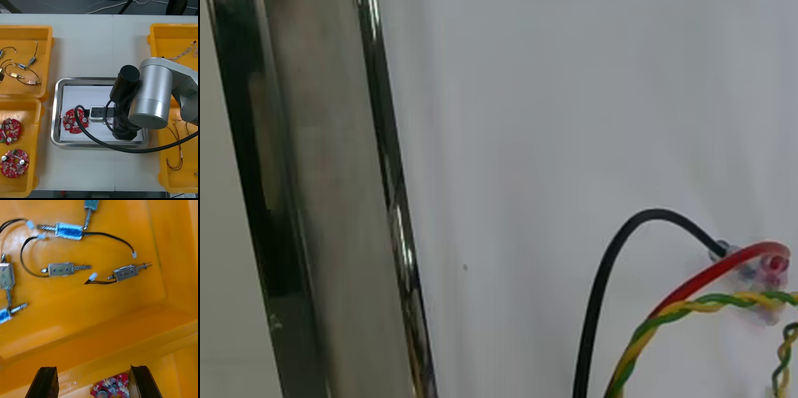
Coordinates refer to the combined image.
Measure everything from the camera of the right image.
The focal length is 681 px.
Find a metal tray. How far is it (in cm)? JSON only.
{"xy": [292, 203], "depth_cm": 13.5}
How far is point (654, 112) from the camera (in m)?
0.149
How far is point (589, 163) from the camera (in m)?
0.154
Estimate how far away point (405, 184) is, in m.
0.162
